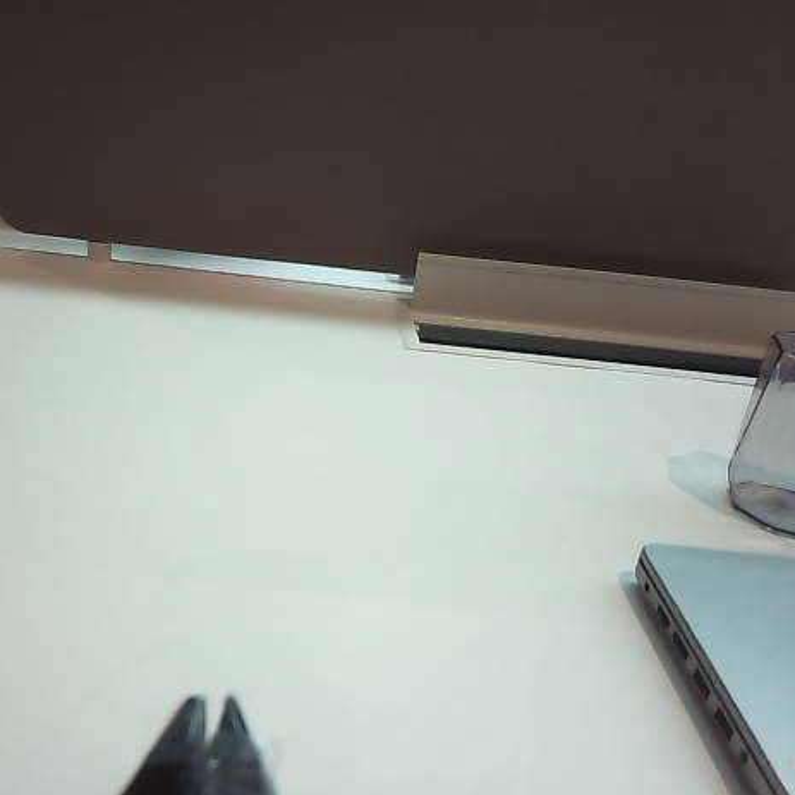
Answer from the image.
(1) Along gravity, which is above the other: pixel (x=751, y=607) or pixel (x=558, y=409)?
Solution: pixel (x=751, y=607)
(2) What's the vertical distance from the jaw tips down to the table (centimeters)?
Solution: 16.4
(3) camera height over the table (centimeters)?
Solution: 24.2
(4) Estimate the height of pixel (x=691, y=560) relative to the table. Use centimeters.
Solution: 2.3
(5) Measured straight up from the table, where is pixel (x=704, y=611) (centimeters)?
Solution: 2.3
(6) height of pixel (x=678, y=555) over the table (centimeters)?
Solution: 2.3
